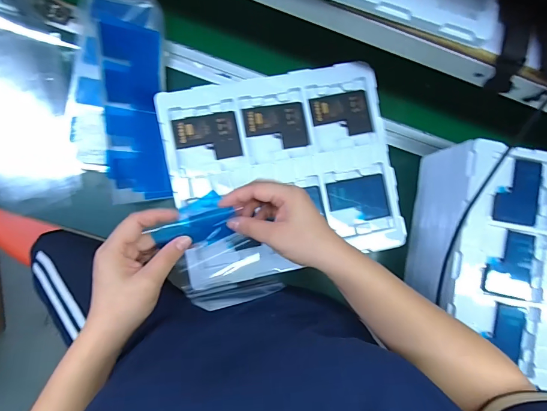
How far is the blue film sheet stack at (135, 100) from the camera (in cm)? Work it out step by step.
Endpoints: (128, 22), (141, 201)
True span ≈ 27.0 cm
Apparent span = √((141 − 128)² + (201 − 22)²) = 179 px
Focal length ≈ 340 px
Depth = focal length × true span ÷ apparent span = 340 × 27.0 ÷ 179 = 51.3 cm
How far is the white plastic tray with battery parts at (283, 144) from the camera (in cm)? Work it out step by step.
Endpoints: (172, 193), (389, 150)
True span ≈ 32.2 cm
Apparent span = √((389 − 172)² + (193 − 150)²) = 221 px
Depth = focal length × true span ÷ apparent span = 340 × 32.2 ÷ 221 = 49.5 cm
